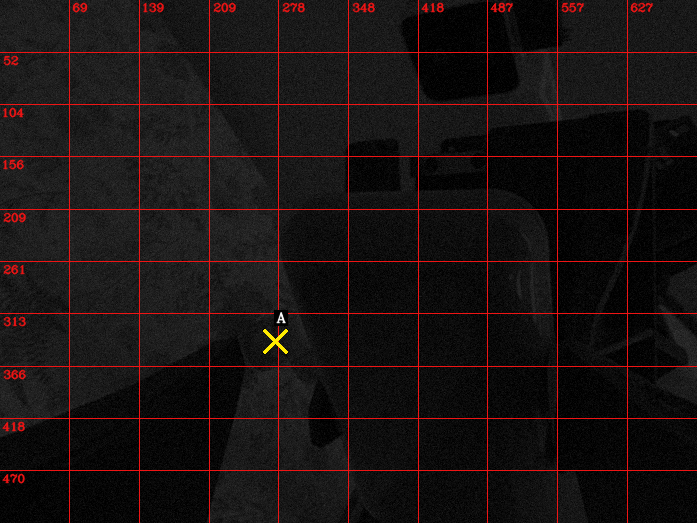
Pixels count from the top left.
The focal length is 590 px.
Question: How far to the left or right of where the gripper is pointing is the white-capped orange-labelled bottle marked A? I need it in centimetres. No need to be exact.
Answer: left 12 cm

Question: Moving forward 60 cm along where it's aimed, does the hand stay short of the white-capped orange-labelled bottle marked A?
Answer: nope

